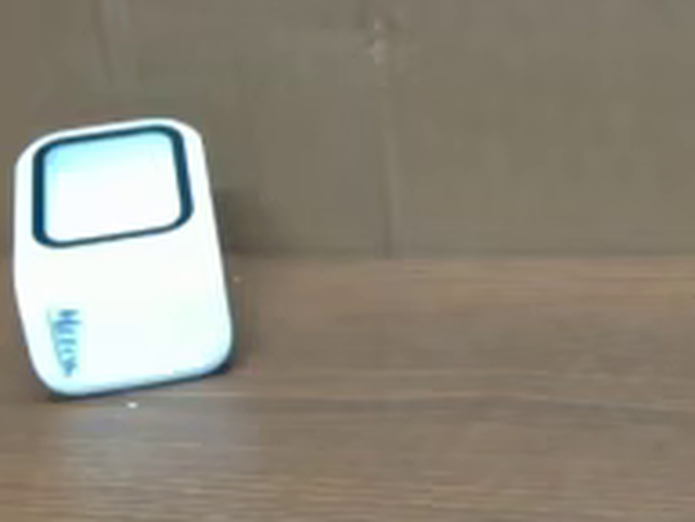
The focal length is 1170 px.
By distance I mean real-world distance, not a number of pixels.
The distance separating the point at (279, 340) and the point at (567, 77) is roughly one hundred ninety-three millimetres.
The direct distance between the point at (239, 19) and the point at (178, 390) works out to two hundred six millimetres.
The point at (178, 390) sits five hundred twenty-eight millimetres from the camera.
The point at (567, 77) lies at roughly five hundred eighty-six millimetres from the camera.
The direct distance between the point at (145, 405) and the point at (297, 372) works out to sixty-eight millimetres.
